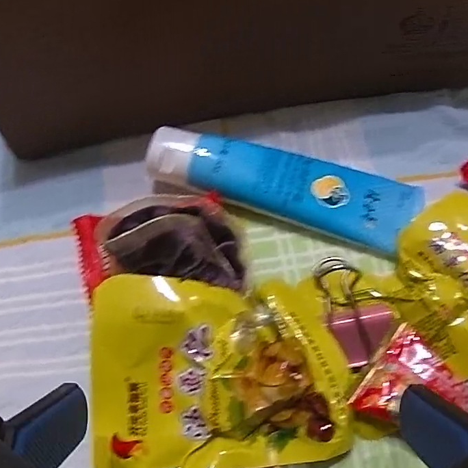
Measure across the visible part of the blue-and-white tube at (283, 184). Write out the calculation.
Physical size: about 3.4 cm
Opposite edges: (273, 216), (294, 152)
Size in pixels = sqrt((294 - 273)^2 + (216 - 152)^2) = 67 px
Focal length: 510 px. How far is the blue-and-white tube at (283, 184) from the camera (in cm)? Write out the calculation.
Depth = focal length * physical size / size in pixels = 510 * 3.4 / 67 = 25.9 cm
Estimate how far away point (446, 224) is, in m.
0.22
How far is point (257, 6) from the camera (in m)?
0.21
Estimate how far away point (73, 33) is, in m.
0.20
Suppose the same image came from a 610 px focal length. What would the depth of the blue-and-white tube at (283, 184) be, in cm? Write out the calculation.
Depth = focal length * physical size / size in pixels = 610 * 3.4 / 67 = 31.0 cm
